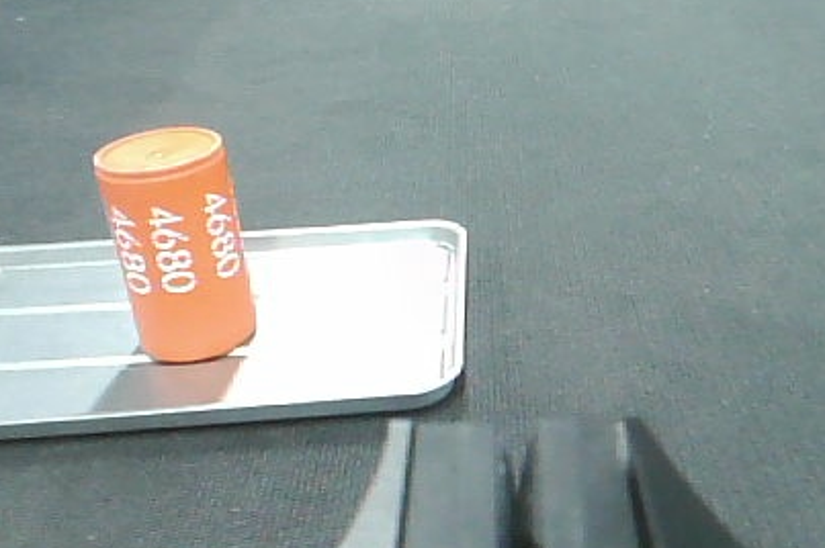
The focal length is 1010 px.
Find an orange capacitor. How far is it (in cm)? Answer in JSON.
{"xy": [175, 246], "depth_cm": 37.6}
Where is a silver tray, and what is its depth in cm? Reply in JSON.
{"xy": [365, 332], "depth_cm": 41.0}
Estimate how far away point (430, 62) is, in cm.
76.2
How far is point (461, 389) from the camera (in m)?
0.371
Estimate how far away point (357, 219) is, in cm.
51.4
